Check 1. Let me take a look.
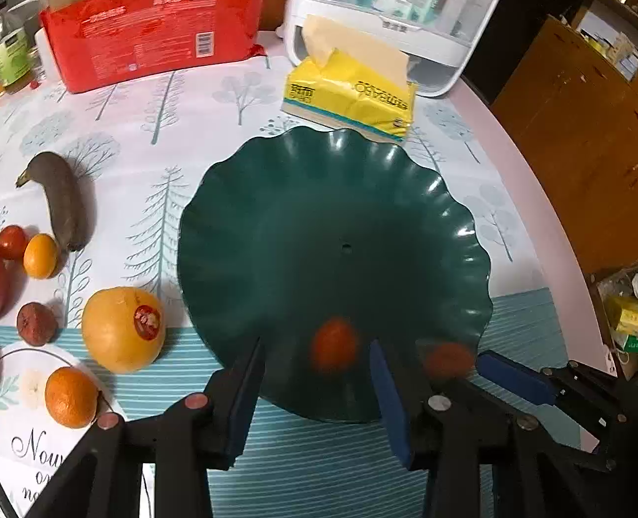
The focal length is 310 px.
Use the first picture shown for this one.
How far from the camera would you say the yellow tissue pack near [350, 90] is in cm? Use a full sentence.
Along the camera's viewing axis, the yellow tissue pack near [350, 90] is 26.4 cm out.

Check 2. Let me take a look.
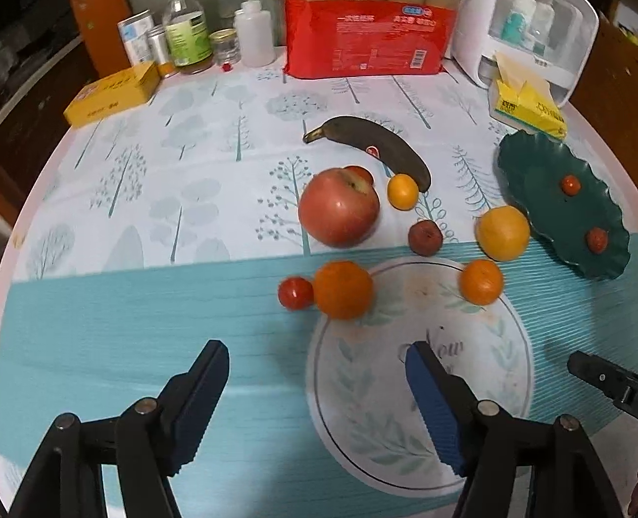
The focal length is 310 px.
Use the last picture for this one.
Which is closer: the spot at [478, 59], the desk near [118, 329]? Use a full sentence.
Comparing how far the spot at [478, 59] and the desk near [118, 329] are from the camera, the nearer is the desk near [118, 329].

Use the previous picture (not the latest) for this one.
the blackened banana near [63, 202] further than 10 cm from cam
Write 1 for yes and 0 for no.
1

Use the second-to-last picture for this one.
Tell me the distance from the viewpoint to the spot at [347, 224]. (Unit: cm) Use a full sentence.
The camera is separated from the spot at [347, 224] by 23.9 cm.

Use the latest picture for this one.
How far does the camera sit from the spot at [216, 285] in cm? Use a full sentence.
From where the picture was taken, the spot at [216, 285] is about 25.1 cm away.

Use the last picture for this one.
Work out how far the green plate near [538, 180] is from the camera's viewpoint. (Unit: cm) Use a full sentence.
The distance from the camera to the green plate near [538, 180] is 31.9 cm.

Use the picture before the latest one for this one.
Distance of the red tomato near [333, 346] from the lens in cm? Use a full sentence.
The z-distance from the camera to the red tomato near [333, 346] is 19.4 cm.

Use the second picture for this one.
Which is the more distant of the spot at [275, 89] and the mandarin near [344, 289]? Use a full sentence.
Of the two, the spot at [275, 89] and the mandarin near [344, 289], the farther is the spot at [275, 89].

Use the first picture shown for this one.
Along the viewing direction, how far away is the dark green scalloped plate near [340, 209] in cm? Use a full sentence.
Looking through the camera, the dark green scalloped plate near [340, 209] is about 24.5 cm away.

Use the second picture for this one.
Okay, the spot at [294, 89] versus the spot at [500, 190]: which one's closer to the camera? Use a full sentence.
Between the spot at [294, 89] and the spot at [500, 190], the lens is nearest to the spot at [500, 190].

